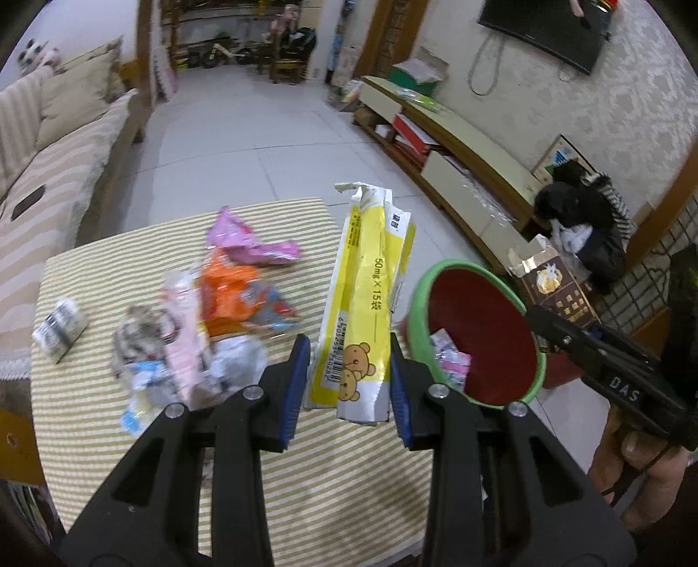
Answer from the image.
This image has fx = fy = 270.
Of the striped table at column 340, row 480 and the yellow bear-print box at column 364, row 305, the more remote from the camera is the striped table.
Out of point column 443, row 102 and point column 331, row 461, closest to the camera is point column 331, row 461.
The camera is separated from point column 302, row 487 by 19.8 cm.
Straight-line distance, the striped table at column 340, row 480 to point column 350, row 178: 132.0 cm.
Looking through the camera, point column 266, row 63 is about 242.8 cm away.
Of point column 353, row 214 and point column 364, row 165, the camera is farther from point column 364, row 165.
